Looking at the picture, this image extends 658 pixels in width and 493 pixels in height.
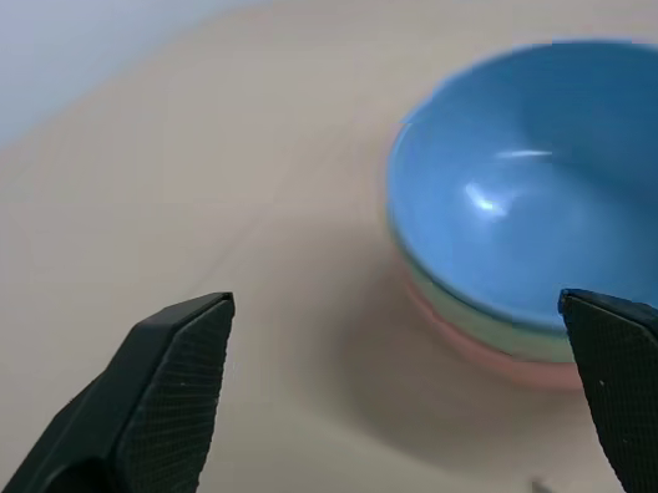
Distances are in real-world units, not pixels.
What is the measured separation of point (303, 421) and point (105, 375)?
154mm

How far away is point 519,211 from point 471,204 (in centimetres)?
2.3

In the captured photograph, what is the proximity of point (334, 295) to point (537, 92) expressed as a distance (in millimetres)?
138

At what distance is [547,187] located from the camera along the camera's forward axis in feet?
0.752

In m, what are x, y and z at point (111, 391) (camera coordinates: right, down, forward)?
(-0.028, 0.019, 0.065)

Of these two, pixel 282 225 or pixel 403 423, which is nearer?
pixel 403 423

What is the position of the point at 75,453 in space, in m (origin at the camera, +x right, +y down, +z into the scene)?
(-0.029, 0.024, 0.057)

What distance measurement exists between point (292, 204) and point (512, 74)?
0.165 m

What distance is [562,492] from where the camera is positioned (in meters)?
0.161

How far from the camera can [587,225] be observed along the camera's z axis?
21.5 centimetres

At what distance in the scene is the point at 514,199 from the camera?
231 millimetres

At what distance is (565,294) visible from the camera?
102 mm

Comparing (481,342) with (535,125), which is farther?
(535,125)

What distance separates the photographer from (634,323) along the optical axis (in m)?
0.075

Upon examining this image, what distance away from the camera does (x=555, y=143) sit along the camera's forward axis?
0.227 m

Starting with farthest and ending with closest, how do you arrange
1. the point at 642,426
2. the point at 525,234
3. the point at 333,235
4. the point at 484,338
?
the point at 333,235 → the point at 525,234 → the point at 484,338 → the point at 642,426

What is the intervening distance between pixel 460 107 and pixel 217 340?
17.1cm

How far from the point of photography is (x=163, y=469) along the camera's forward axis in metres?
0.067

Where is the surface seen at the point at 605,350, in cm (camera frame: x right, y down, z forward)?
(4.8, 1.8, 8.3)

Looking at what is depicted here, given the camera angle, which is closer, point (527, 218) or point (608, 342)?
point (608, 342)

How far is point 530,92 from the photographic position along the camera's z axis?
21.9cm

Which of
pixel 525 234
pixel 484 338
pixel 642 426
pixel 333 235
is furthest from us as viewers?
pixel 333 235

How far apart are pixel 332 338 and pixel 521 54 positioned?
155 mm
